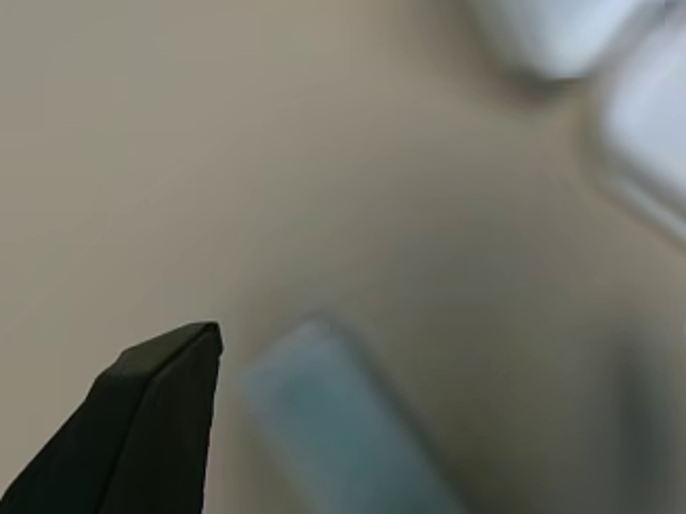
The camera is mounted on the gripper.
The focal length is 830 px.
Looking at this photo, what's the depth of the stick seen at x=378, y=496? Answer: about 16.8 centimetres
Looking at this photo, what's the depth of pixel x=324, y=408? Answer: about 17.7 centimetres
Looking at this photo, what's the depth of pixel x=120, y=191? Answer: about 20.3 centimetres
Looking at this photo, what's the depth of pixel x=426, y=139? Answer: about 18.8 centimetres
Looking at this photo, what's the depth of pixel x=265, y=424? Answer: about 18.0 centimetres
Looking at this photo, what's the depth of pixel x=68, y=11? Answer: about 22.0 centimetres
